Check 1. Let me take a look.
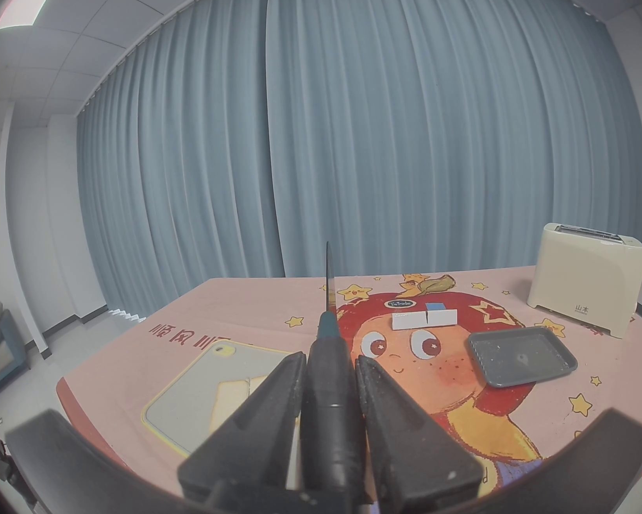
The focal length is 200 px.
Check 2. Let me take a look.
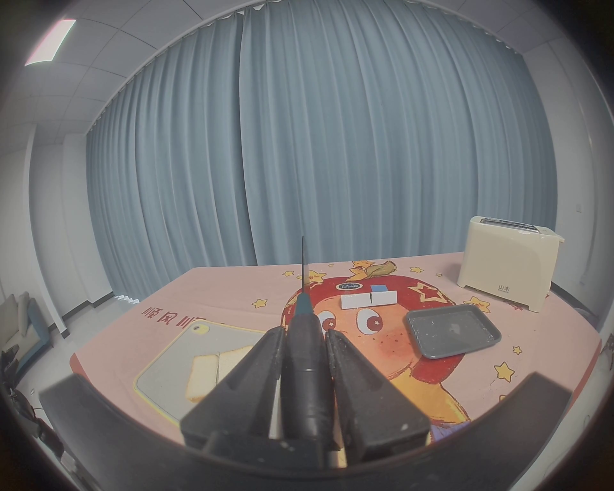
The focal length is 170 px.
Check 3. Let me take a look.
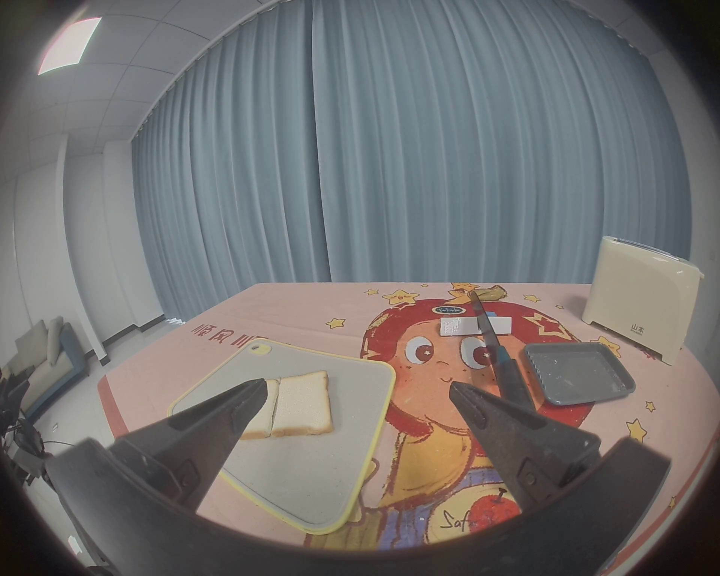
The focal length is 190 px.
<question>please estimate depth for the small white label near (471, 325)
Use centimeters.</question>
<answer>27.5cm, roughly.</answer>
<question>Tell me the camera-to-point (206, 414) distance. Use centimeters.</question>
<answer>Maybe 5.2cm.</answer>
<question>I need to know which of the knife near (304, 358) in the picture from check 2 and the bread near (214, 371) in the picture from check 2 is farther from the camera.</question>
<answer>The bread is more distant.</answer>
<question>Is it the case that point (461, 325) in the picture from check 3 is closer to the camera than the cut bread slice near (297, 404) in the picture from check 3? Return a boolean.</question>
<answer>false</answer>
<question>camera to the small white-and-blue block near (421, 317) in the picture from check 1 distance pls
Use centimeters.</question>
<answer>Roughly 31.6cm.</answer>
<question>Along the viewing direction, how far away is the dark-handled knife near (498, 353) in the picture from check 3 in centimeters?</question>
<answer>Roughly 15.8cm.</answer>
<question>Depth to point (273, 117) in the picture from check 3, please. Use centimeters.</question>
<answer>84.7cm.</answer>
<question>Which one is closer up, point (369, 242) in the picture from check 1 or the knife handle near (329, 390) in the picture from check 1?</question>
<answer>The knife handle near (329, 390) in the picture from check 1 is nearer.</answer>
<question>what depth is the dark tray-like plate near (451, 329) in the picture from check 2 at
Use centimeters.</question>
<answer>About 20.8cm from the camera.</answer>
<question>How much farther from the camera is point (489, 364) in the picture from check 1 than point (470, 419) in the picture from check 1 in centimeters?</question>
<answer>That's about 5.2cm.</answer>
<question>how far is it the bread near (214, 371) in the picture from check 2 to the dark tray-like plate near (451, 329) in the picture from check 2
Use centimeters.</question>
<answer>Estimated: 37.7cm.</answer>
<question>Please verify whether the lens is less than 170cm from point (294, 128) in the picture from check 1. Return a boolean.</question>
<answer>true</answer>
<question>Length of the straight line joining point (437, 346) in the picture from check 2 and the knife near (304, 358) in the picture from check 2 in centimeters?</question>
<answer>Looks like 25.1cm.</answer>
